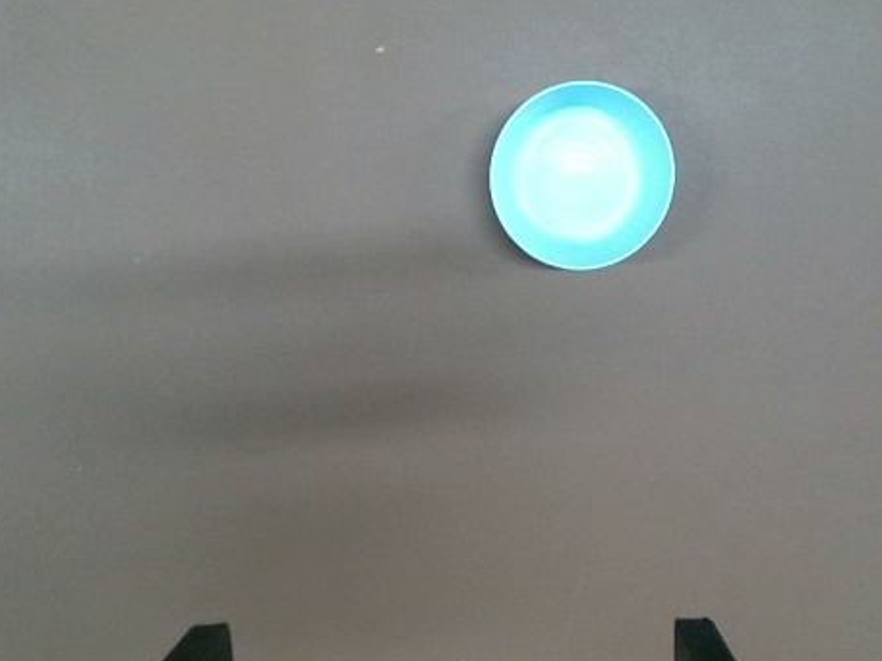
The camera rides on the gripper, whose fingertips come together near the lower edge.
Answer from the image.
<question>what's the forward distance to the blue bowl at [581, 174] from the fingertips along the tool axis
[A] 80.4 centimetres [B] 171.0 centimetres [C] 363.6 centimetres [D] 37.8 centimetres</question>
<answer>D</answer>
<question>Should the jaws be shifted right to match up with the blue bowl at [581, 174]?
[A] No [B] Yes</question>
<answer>B</answer>
